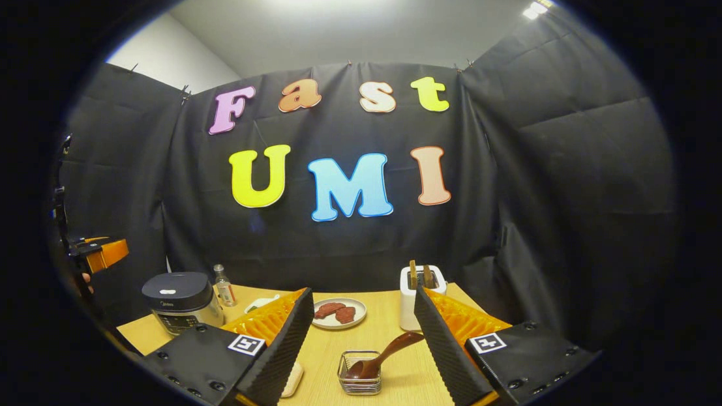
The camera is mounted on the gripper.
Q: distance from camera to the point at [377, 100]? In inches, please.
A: 41 inches
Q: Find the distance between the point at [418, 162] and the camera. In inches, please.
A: 39 inches
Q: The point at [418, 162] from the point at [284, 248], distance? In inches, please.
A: 32 inches
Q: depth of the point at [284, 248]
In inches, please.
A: 37 inches
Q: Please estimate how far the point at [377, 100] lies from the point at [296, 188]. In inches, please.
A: 27 inches
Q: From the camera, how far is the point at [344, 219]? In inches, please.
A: 38 inches
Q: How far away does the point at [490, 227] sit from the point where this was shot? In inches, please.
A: 36 inches
